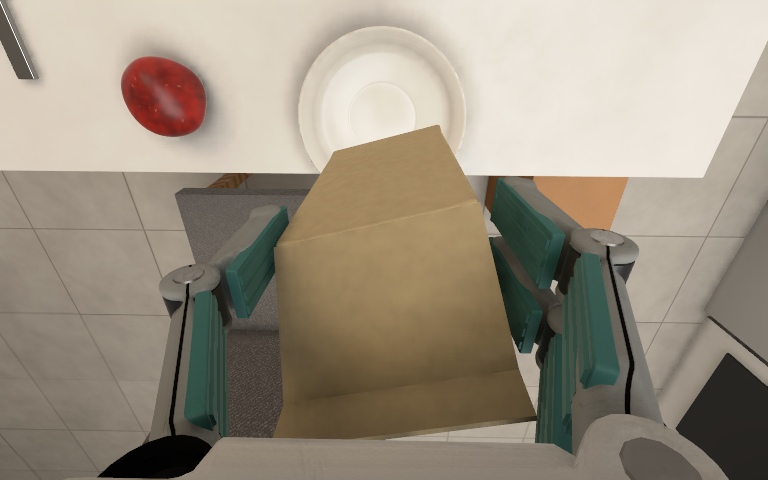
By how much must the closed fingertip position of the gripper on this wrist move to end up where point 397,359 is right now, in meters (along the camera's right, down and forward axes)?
(0.002, 0.036, -0.027)

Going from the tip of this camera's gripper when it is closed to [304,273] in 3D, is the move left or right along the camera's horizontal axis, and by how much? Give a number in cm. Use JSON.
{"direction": "left", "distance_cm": 2.9}

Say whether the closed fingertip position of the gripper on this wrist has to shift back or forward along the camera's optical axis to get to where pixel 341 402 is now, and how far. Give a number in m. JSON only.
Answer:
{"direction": "back", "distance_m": 0.028}

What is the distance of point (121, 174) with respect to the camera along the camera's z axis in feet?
4.130

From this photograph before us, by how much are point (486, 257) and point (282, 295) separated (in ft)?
0.225

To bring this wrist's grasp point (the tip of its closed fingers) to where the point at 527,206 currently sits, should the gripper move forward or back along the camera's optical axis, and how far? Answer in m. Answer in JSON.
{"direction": "back", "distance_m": 0.025}

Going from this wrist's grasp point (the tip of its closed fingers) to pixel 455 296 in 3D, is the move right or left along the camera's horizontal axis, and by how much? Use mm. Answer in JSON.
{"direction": "right", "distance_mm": 20}

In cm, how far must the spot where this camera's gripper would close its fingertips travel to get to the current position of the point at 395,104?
34.6

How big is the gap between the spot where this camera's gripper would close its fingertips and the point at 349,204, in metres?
0.022

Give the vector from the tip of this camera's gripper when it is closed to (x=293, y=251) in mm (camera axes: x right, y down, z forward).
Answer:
(-33, 3, -12)

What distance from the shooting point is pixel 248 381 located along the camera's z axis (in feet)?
2.797

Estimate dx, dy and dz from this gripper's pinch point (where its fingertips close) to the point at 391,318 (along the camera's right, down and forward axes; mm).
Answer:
(1, 24, -24)

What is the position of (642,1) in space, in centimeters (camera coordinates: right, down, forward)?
(29.0, -26.8, 38.1)

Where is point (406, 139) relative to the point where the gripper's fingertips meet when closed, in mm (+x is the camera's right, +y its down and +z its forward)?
(12, -63, 80)

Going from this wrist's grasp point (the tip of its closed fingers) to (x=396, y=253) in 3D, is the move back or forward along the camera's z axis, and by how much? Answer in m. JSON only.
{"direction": "back", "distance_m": 0.019}

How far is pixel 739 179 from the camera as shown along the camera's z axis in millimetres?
1234

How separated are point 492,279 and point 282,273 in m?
0.070

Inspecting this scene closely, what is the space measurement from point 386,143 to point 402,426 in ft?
0.545

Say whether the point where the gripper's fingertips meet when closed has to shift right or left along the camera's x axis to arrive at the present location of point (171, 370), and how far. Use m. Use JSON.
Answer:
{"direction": "left", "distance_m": 0.045}

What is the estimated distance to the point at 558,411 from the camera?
0.073 metres
